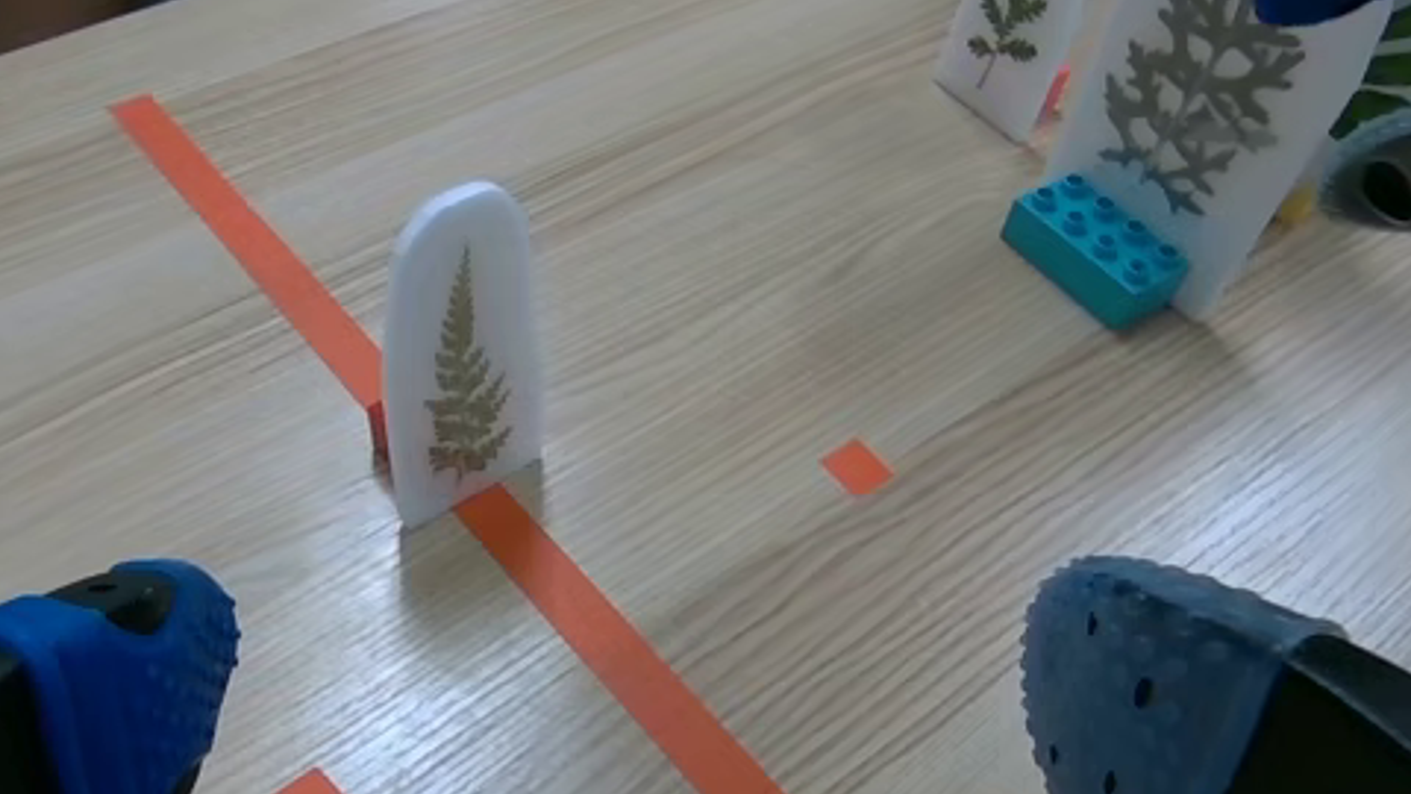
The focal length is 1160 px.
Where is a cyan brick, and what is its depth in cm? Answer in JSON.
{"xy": [1097, 242], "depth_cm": 44.4}
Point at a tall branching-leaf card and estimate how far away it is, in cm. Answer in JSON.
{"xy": [1203, 77], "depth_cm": 41.0}
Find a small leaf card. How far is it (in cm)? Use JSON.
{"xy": [1021, 10], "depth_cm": 48.5}
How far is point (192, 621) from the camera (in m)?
0.108
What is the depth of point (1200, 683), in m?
0.089
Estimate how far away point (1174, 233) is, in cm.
44.7
